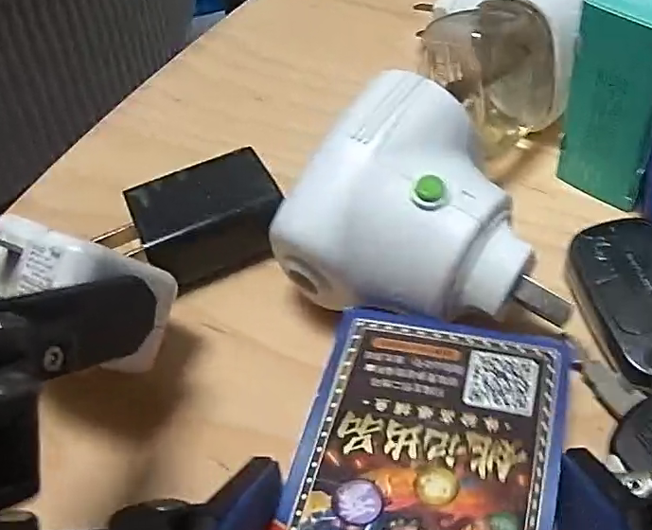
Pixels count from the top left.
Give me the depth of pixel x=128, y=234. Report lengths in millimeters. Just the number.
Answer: 226
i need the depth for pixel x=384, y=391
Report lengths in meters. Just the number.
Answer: 0.162
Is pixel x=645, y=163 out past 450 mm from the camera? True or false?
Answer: False.
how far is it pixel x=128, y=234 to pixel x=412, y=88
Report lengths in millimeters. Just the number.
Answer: 104
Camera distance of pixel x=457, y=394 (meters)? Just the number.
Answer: 0.160
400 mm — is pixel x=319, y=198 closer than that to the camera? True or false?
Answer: True.
